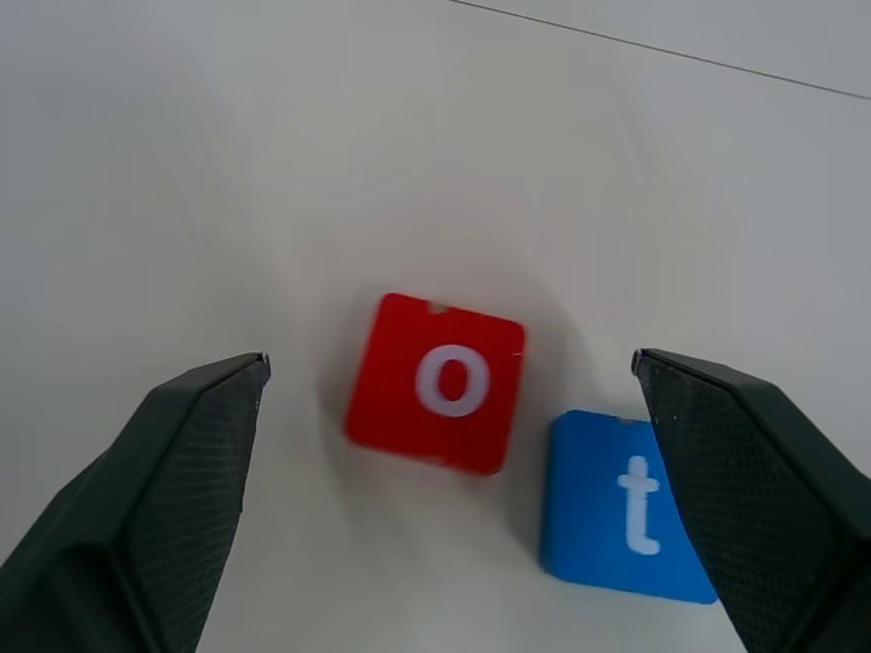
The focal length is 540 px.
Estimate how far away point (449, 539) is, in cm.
11.3
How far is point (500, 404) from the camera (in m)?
0.11
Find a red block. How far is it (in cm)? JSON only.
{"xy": [437, 388], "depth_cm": 11.3}
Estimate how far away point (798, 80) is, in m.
0.17
